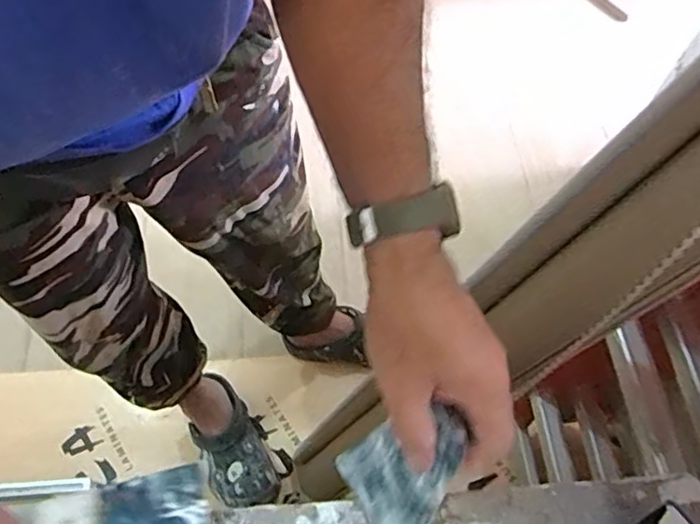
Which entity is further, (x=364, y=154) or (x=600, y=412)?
(x=600, y=412)

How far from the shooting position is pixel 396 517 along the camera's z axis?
0.371 metres

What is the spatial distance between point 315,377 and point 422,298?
810mm

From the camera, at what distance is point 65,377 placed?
112.3 centimetres

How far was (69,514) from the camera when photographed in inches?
13.72

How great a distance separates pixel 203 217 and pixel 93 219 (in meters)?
0.124

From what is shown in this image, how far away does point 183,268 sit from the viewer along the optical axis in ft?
3.856

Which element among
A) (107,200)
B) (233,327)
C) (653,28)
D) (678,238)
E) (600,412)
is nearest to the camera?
(678,238)

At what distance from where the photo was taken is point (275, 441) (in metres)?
1.034

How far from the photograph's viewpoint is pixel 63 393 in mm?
1089

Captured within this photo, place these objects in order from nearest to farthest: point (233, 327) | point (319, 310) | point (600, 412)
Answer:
point (600, 412) < point (319, 310) < point (233, 327)

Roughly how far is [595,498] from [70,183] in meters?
0.450

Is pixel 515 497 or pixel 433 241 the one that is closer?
pixel 433 241

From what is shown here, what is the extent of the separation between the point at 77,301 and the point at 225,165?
204 millimetres

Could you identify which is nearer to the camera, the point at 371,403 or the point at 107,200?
the point at 107,200

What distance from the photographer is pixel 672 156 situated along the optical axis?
41.2 centimetres

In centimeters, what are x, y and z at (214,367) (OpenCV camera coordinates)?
(-23.5, 18.3, 106.7)

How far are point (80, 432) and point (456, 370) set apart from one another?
91.5cm

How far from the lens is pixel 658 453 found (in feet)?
1.904

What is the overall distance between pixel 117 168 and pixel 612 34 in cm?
145.6

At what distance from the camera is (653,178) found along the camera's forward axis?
425mm

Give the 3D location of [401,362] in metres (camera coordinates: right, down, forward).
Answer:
(0.026, 0.051, 0.322)

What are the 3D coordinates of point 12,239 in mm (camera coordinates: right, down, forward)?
(-287, -19, 519)
